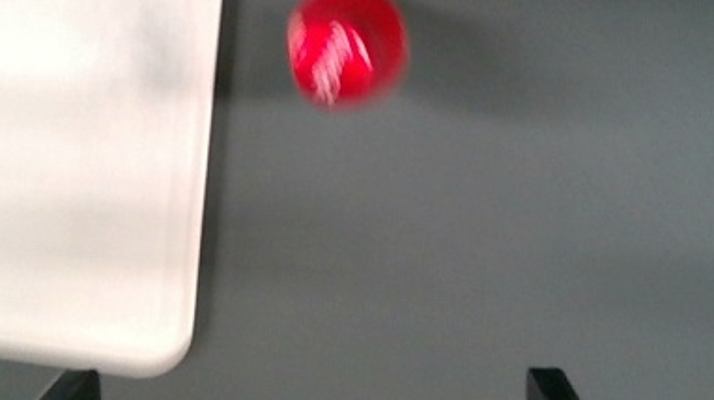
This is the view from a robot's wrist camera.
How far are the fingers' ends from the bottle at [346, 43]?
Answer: ~17.5 centimetres
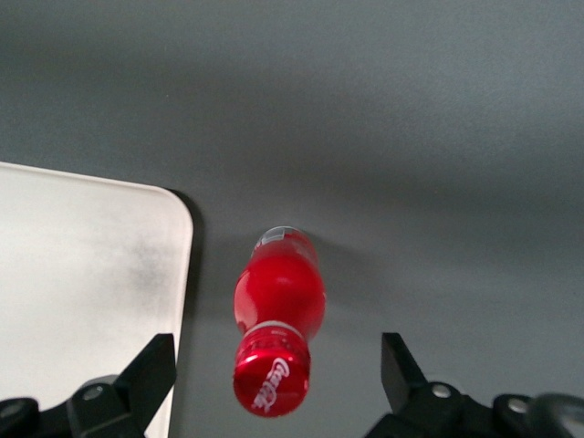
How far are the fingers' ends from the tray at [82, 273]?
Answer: ~21.8 centimetres
